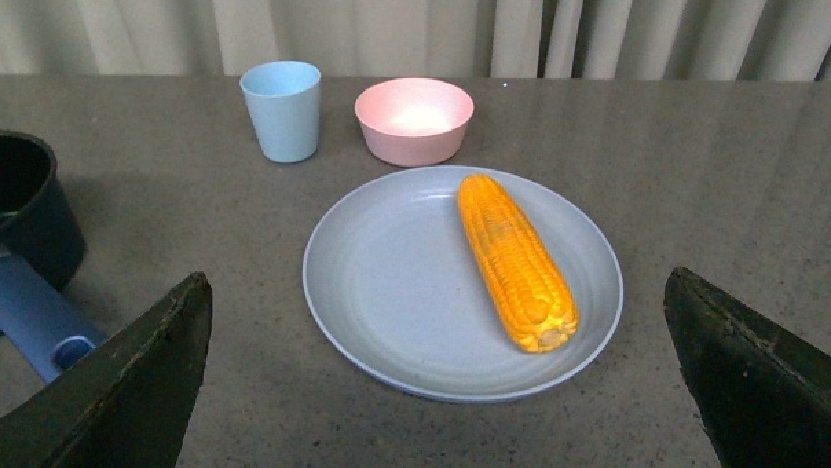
distance gripper fingertips→the corn in centimetres? Format: JSON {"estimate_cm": 25.8}
Give the vertical distance between the gripper's pointing direction and the plate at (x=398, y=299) in the hand-mounted camera view. Answer in centimetres. Format: JSON Positive means down. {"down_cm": 21.4}
how far is the hand from the pot handle at the finger tips
Answer in centimetres. Format: JSON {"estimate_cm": 26.1}
How far does the hand have to reach forward to get level with the plate in centimetres? Format: JSON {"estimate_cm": 21.7}
The plate sideways from the fingers: how far in centimetres? Format: JSON Use signs: + is right. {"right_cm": -0.3}
